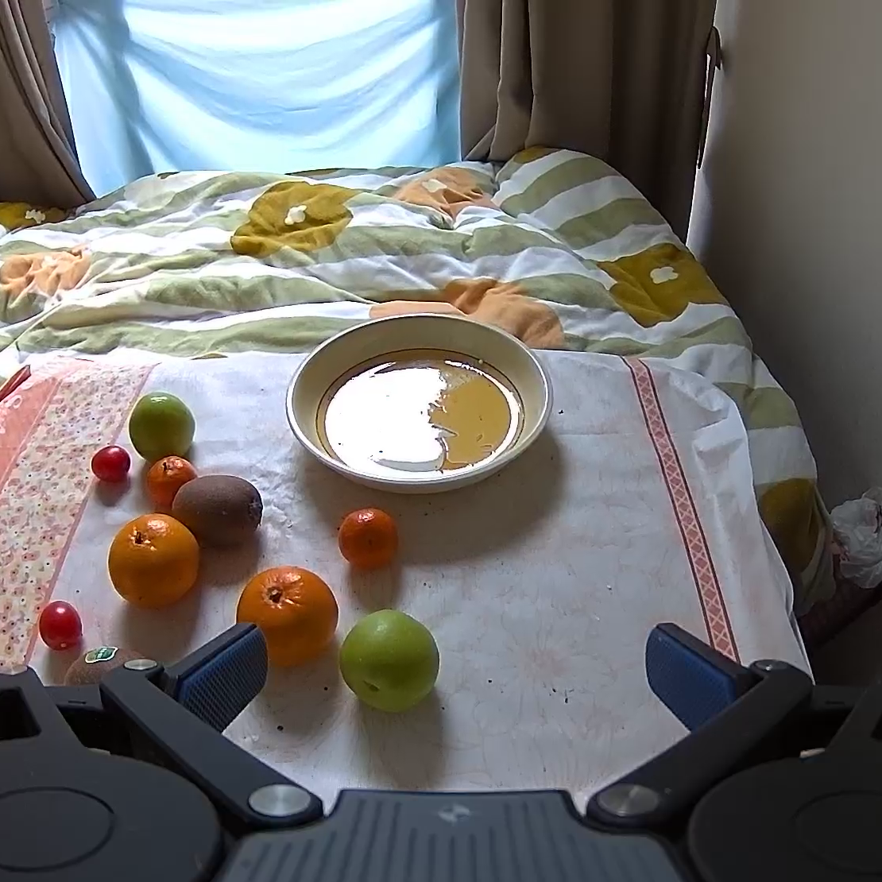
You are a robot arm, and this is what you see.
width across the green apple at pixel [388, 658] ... 0.051 metres.
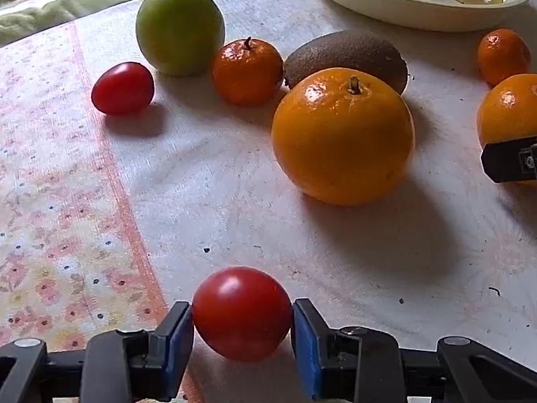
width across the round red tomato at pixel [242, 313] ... 0.031 metres.
